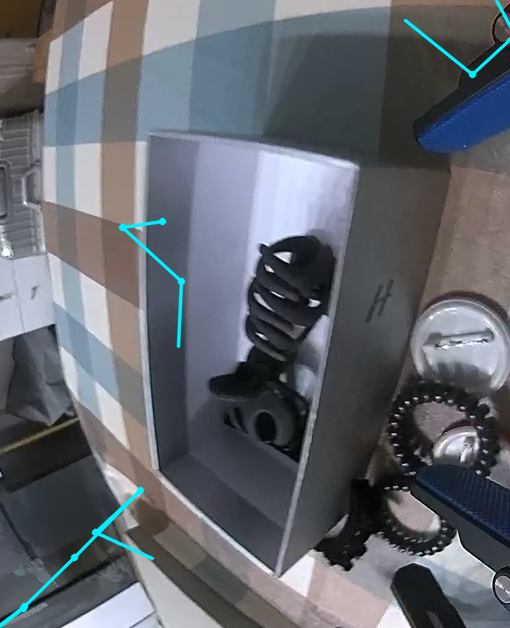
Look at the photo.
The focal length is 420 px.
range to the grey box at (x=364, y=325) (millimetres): 124
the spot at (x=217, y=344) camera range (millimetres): 222
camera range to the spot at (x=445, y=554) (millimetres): 175
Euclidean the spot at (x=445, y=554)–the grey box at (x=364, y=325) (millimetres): 147
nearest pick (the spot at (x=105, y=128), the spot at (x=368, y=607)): spot at (x=368, y=607)
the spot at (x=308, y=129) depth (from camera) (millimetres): 171
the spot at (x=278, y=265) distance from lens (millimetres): 147
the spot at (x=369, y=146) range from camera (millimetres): 153
